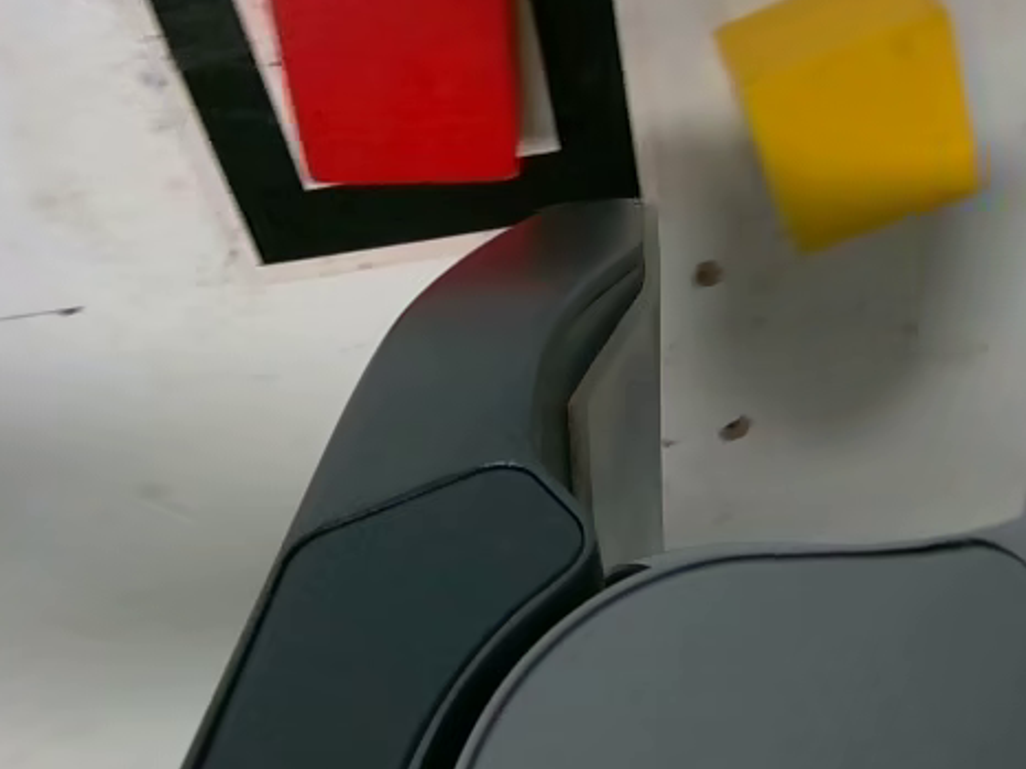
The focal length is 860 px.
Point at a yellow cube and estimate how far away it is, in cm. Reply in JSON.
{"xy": [842, 69], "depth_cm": 16.1}
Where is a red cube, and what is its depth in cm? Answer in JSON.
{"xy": [397, 14], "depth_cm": 15.0}
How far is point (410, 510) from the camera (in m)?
0.074
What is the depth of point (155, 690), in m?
0.311
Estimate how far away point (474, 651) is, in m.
0.063
